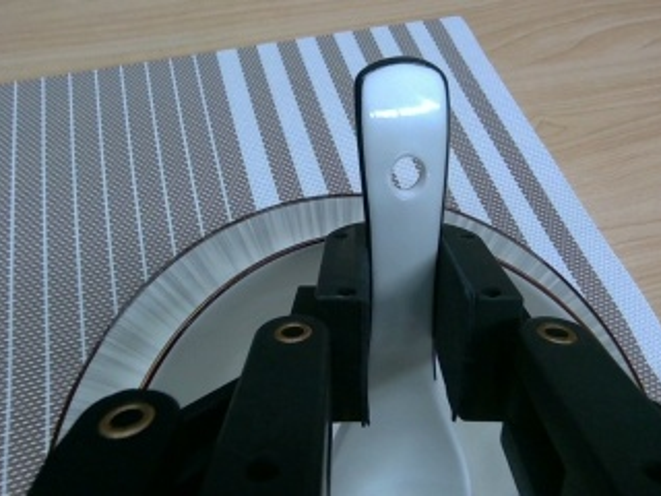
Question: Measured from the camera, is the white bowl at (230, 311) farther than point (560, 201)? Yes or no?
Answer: No.

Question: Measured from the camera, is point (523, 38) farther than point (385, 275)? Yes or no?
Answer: Yes.

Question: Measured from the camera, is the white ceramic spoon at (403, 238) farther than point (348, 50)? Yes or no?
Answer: No.

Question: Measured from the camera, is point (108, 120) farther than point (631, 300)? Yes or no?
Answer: Yes.

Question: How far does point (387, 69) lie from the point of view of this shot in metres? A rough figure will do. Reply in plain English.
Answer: Looks like 0.08m.

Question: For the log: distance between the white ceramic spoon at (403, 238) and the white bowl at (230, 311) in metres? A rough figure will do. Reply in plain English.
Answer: About 0.08m apart.

